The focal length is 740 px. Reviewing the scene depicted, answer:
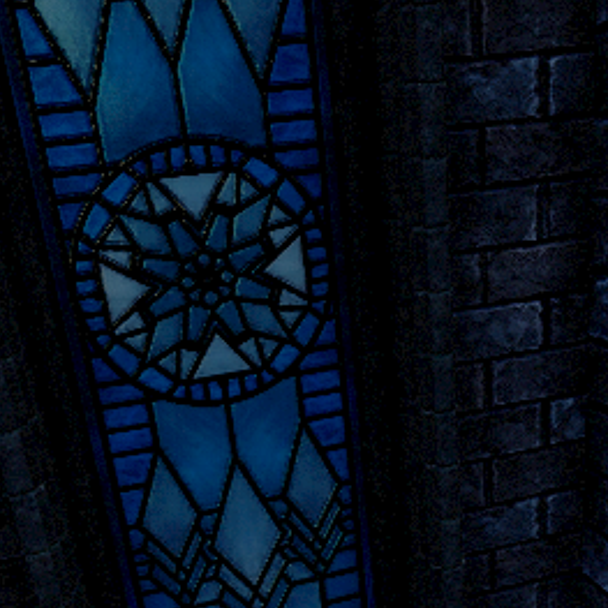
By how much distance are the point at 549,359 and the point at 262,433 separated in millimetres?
1056

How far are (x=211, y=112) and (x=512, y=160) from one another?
96cm

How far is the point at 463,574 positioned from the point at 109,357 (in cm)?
148

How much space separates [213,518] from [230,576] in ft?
0.84

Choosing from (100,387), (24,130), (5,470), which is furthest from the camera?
(100,387)

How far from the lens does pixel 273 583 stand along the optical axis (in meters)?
2.76

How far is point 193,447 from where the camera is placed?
2596 mm

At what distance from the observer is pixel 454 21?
7.71ft

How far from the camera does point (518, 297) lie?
8.37 feet

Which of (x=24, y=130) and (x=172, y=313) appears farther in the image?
(x=172, y=313)

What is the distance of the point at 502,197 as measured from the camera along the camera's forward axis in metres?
2.48

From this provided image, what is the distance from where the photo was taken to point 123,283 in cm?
245

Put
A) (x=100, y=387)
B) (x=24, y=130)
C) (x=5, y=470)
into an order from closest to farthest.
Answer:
(x=5, y=470) → (x=24, y=130) → (x=100, y=387)

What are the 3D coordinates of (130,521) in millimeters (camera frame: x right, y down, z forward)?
(-626, 795, 2580)

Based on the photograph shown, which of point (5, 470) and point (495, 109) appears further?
point (495, 109)

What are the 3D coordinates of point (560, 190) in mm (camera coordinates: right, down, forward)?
(845, -349, 2525)

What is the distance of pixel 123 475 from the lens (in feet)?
8.36

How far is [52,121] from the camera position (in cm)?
234

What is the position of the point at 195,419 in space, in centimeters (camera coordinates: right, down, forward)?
(-38, 42, 258)

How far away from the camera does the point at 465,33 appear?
7.75 feet

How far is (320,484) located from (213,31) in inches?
61.7

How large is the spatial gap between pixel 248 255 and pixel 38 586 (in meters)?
1.26
